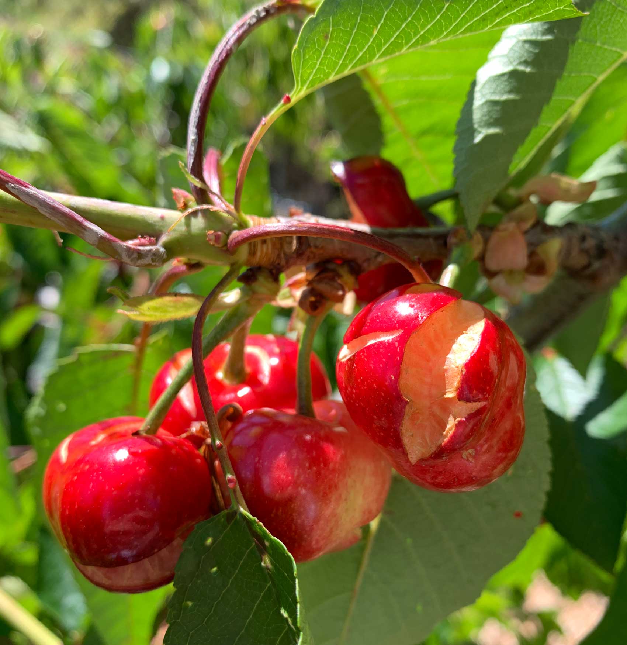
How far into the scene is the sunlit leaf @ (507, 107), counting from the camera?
~0.139 m.
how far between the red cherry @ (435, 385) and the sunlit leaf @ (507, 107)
~0.047 m.
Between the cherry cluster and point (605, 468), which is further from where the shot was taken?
Point (605, 468).
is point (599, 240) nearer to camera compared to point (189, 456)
No.
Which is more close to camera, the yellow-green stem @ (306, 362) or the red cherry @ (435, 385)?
The red cherry.
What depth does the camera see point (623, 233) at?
~0.176 m.
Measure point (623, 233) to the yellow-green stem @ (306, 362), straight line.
~0.070 m.
